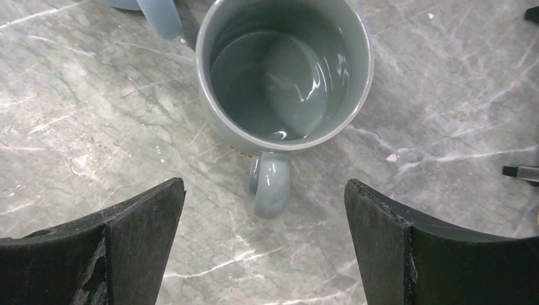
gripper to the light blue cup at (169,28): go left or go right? I'm going with left.
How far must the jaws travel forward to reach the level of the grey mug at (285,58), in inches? 4.5 in.
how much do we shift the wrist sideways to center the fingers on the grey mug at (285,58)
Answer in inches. 0.6 in to the right or so.
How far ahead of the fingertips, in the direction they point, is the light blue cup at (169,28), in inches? About 3.3 in.
